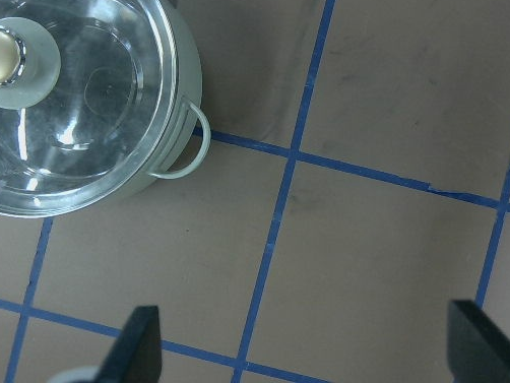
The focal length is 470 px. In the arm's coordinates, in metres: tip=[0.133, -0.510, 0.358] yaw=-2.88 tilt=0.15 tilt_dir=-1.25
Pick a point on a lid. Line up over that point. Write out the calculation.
Lid: at (57, 53)
Where the gripper would land: (280, 208)
Offset right in the image ≈ -0.171 m
Offset up in the image ≈ 0.139 m
Image right, in the arm's axes = (cos(yaw), sin(yaw)) = (cos(-2.88), sin(-2.88)) = (-0.966, -0.259)
Image up, in the arm's axes = (-sin(yaw), cos(yaw)) = (0.259, -0.966)
Move = offset right × image right + offset up × image up = -0.171 × (-0.966, -0.259) + 0.139 × (0.259, -0.966) = (0.201, -0.090) m
Target = tip + move = (0.133, -0.510) + (0.201, -0.090) = (0.334, -0.600) m
Distance to move = √(0.201² + (-0.090)²) = 0.220 m
Lined up already (within 0.02 m)? 0.220 ≥ 0.02, so no
